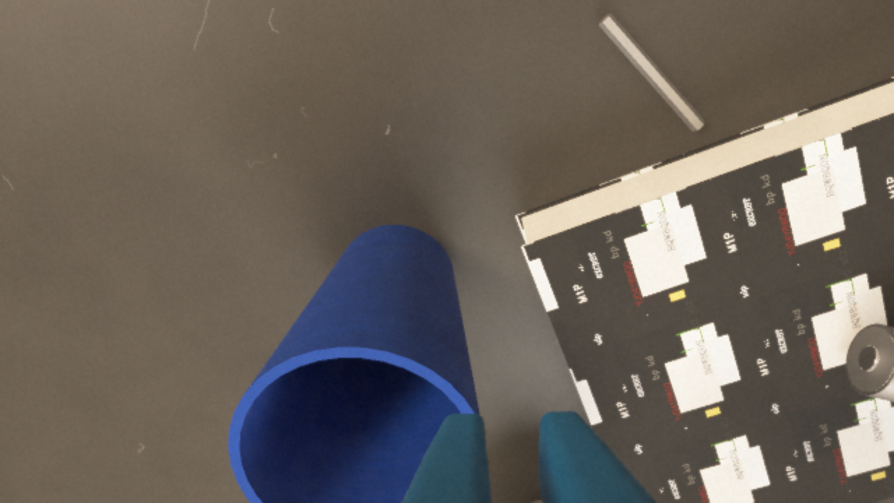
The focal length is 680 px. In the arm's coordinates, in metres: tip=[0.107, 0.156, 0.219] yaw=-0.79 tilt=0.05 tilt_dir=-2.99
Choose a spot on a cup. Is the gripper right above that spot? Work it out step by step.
Cup: pixel (358, 403)
Going straight down, the gripper lands at: (485, 178)
Error right in the image ≈ -0.047 m
Error up in the image ≈ -0.067 m
Image right, in the arm's axes = (cos(yaw), sin(yaw)) = (cos(-0.79), sin(-0.79)) = (0.704, -0.710)
Image up, in the arm's axes = (-sin(yaw), cos(yaw)) = (0.710, 0.704)
Move = error right × image right + error up × image up = -0.047 × (0.704, -0.710) + (-0.067) × (0.710, 0.704) = (-0.081, -0.014) m
Goal = tip + move = (0.107, 0.156) + (-0.081, -0.014) = (0.026, 0.142) m
Length of the move = √((-0.081)² + (-0.014)²) = 0.082 m
Lined up (within 0.02 m)? 0.082 ≥ 0.02, so no
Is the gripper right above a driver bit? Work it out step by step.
Driver bit: pixel (651, 71)
Going straight down, the gripper lands at: (485, 178)
Error right in the image ≈ 0.059 m
Error up in the image ≈ 0.040 m
Image right, in the arm's axes = (cos(yaw), sin(yaw)) = (cos(-0.79), sin(-0.79)) = (0.704, -0.710)
Image up, in the arm's axes = (-sin(yaw), cos(yaw)) = (0.710, 0.704)
Move = error right × image right + error up × image up = 0.059 × (0.704, -0.710) + 0.040 × (0.710, 0.704) = (0.070, -0.014) m
Goal = tip + move = (0.107, 0.156) + (0.070, -0.014) = (0.177, 0.142) m
Length of the move = √(0.070² + (-0.014)²) = 0.071 m
Lined up (within 0.02 m)? 0.071 ≥ 0.02, so no
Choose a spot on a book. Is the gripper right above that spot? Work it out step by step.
Book: pixel (734, 308)
Going straight down, the gripper lands at: (485, 178)
Error right in the image ≈ 0.090 m
Error up in the image ≈ -0.041 m
Image right, in the arm's axes = (cos(yaw), sin(yaw)) = (cos(-0.79), sin(-0.79)) = (0.704, -0.710)
Image up, in the arm's axes = (-sin(yaw), cos(yaw)) = (0.710, 0.704)
Move = error right × image right + error up × image up = 0.090 × (0.704, -0.710) + (-0.041) × (0.710, 0.704) = (0.034, -0.093) m
Goal = tip + move = (0.107, 0.156) + (0.034, -0.093) = (0.141, 0.063) m
Length of the move = √(0.034² + (-0.093)²) = 0.099 m
Lined up (within 0.02 m)? 0.099 ≥ 0.02, so no
